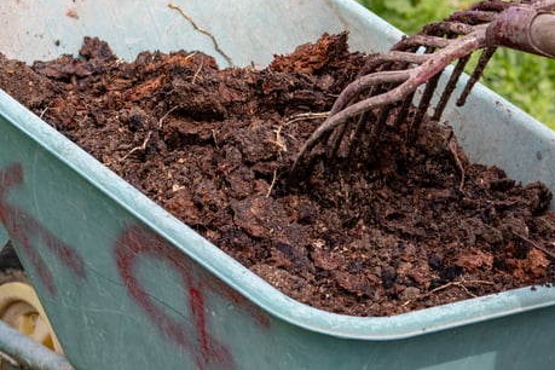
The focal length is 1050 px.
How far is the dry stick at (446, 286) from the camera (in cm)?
190.3
